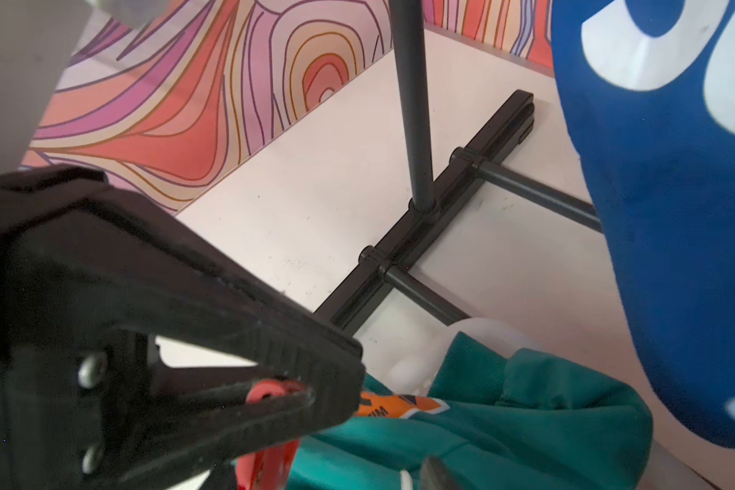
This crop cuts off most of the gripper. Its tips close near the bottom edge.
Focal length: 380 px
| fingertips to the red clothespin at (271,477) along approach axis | 1.1 cm |
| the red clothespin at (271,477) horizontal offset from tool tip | 1.8 cm left |
